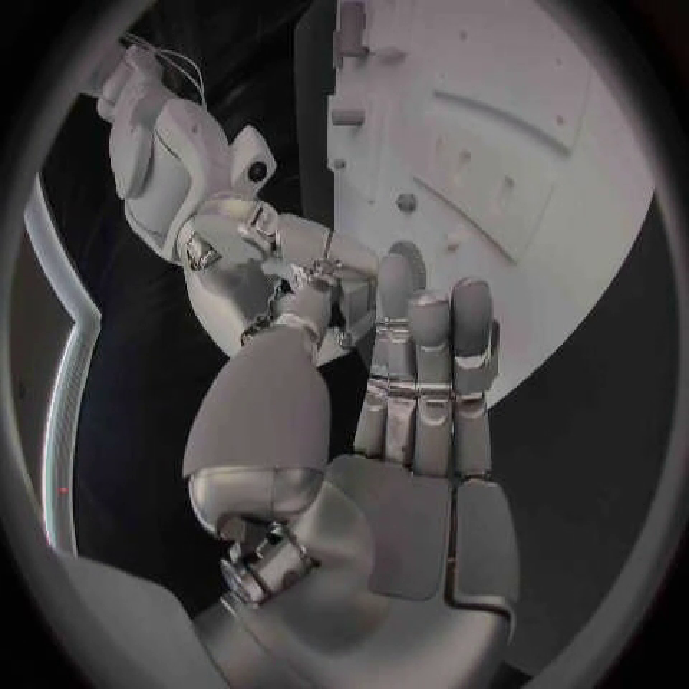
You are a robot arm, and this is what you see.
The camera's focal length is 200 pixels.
Input: Which is closer to the camera if you compare the point at (507, 419) and the point at (365, 167)?
Output: the point at (507, 419)
Input: For this image, determine the depth of the point at (503, 323). Roughly is fine.
Output: 122 mm
Input: Between the point at (402, 161) and the point at (365, 184), how much farther out is the latter? Roughly is fine.
Output: 64 mm
Input: camera to the point at (401, 227) distance pls
Roughly is fine.
Output: 199 mm
Input: Given 70 mm, is the point at (511, 358) nearer the camera than that?
Output: no
Input: How far apart, point to point, are the point at (503, 323) and the point at (507, 419)? Roughly is fine.
Output: 72 mm
